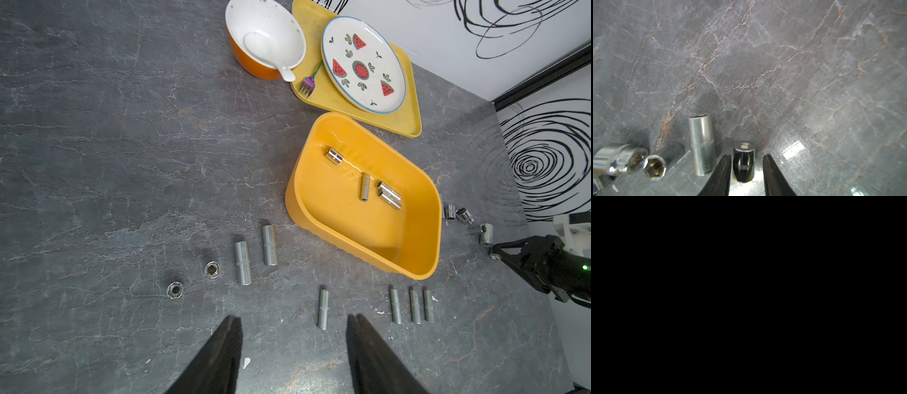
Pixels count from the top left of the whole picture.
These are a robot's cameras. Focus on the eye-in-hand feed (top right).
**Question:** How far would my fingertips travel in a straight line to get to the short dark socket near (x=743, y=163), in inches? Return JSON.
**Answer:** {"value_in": 0.3}

